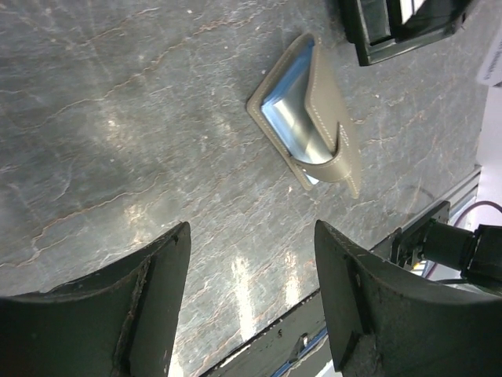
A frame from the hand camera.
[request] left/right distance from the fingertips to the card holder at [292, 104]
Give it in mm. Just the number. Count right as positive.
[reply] 27
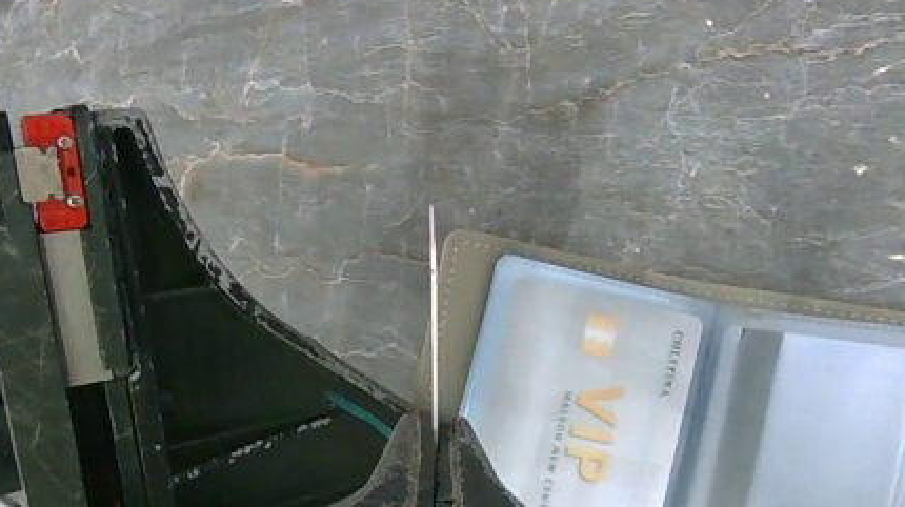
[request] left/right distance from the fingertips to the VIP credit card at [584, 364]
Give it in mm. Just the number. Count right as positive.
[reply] 41
